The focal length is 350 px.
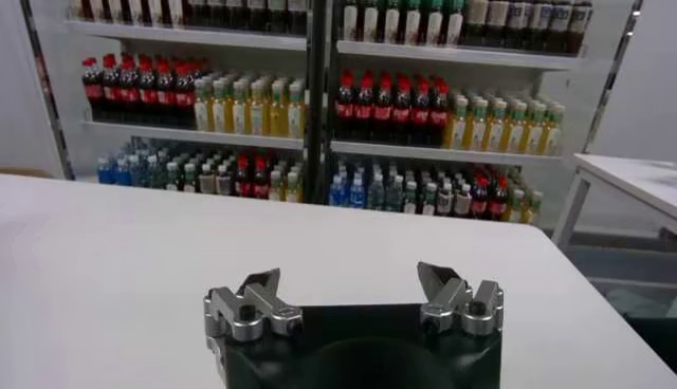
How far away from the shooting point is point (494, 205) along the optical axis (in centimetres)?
141.1

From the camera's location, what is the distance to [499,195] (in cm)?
139.4

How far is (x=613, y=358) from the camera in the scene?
1.258 feet

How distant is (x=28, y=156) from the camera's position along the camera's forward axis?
2168mm

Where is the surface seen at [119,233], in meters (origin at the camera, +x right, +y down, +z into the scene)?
(-0.345, 0.053, 0.538)

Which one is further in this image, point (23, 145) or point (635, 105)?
point (23, 145)

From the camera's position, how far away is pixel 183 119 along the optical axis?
54.62 inches

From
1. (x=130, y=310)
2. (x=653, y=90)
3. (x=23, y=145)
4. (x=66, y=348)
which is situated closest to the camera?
(x=66, y=348)

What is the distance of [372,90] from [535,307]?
104.6 cm

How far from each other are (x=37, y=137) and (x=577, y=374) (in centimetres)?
279.2

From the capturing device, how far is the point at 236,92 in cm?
133.5

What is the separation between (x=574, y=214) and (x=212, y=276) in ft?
4.086

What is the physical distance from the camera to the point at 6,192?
0.629m

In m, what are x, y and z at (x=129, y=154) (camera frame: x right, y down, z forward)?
(-0.904, -0.186, 1.480)

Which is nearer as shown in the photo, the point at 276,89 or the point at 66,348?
the point at 66,348

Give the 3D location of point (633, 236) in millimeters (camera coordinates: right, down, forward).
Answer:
(1872, 242, 2235)

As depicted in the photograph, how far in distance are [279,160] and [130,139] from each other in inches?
29.76

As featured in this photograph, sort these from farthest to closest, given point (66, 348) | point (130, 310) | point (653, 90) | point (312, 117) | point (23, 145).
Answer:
point (23, 145) > point (653, 90) > point (312, 117) > point (130, 310) > point (66, 348)

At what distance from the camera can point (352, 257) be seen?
0.524 meters

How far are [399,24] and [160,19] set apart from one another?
2.838ft

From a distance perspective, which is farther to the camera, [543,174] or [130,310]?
[543,174]

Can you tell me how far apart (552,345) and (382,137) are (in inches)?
41.85

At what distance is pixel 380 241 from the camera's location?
57.1cm
